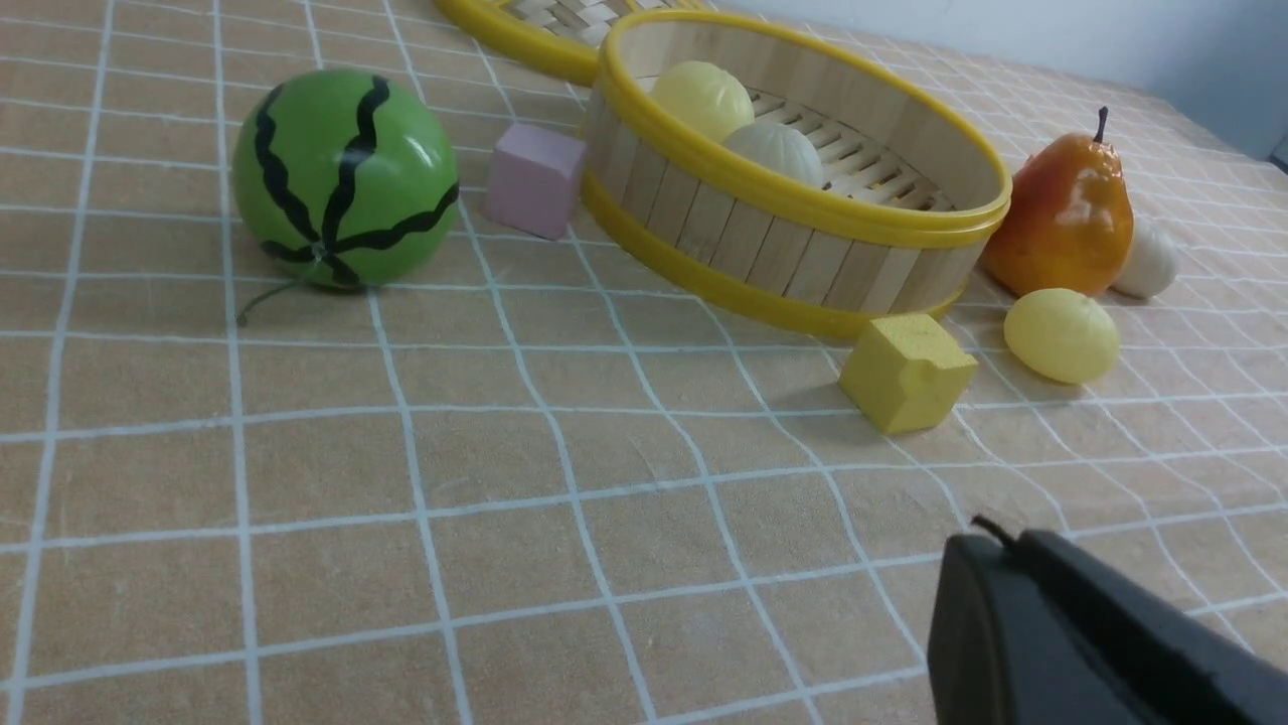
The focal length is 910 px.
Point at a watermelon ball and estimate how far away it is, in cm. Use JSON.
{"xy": [346, 179], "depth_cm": 28.6}
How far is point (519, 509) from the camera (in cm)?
27.9
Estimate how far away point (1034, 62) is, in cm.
95.1
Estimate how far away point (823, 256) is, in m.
0.39
